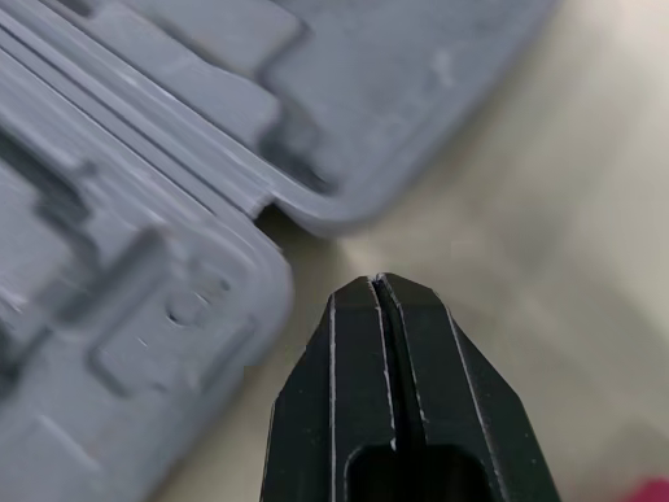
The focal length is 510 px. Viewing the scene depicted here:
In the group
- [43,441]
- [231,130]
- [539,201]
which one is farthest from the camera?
[539,201]

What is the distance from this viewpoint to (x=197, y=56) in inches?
4.91

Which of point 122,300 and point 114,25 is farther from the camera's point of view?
point 114,25

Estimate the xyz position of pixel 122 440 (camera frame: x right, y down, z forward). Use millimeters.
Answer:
(-40, 35, 93)

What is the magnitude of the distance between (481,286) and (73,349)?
92 mm

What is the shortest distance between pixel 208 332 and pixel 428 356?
0.164 feet

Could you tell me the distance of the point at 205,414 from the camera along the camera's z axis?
9.2 centimetres

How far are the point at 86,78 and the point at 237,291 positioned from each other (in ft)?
0.201

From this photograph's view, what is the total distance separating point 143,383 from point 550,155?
11.8cm

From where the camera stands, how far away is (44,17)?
0.397 feet

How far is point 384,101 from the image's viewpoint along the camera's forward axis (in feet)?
0.416

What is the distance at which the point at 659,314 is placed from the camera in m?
0.125

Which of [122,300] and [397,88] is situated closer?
[122,300]

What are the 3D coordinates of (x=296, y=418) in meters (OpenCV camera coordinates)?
(-0.005, 0.020, 0.060)

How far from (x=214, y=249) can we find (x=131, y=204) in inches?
0.82

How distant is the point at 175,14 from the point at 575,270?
0.400 feet

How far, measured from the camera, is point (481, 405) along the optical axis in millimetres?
61

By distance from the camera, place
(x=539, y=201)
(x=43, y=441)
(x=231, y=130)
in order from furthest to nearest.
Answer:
(x=539, y=201)
(x=231, y=130)
(x=43, y=441)

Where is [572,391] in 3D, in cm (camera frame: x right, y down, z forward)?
(5.4, 3.2, 11.6)

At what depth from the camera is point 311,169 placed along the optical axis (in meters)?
0.119

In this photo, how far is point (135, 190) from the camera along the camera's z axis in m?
0.107

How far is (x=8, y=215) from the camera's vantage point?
104 millimetres

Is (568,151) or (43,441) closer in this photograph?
(43,441)
